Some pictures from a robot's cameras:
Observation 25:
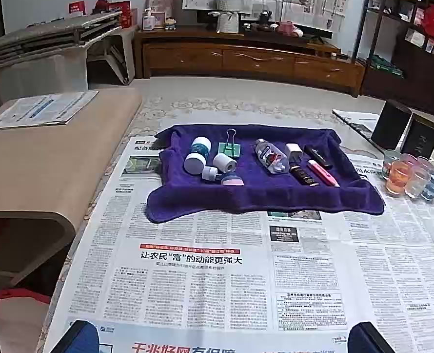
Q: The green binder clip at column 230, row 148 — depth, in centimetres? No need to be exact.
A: 57
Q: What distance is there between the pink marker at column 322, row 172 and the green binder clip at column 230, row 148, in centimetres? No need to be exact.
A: 18
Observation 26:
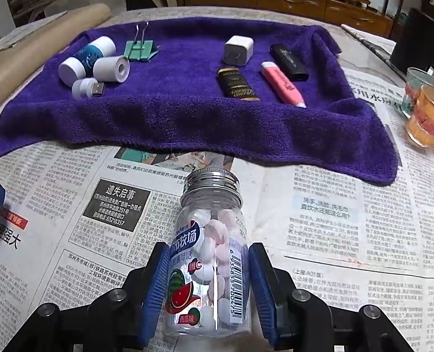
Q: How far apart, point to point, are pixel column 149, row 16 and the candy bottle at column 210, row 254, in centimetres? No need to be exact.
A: 52
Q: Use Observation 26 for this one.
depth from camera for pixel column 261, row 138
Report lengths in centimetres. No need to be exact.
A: 16
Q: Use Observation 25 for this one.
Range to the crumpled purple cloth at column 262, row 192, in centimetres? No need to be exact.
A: 45
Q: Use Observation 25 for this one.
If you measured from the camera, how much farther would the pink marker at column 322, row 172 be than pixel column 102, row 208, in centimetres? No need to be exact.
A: 9
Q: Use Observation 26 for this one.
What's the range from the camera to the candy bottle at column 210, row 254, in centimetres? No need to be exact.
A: 9
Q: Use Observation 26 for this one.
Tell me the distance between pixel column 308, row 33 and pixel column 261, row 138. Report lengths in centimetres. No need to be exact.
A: 20
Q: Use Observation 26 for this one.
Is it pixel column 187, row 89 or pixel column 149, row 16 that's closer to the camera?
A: pixel column 187, row 89
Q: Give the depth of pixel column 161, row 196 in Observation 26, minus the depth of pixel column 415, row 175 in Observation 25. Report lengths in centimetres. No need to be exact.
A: -35
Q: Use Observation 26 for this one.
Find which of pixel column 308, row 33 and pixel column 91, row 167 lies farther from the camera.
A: pixel column 308, row 33
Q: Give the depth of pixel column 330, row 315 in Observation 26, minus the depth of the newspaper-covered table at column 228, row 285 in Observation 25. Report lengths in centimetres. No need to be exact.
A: -28
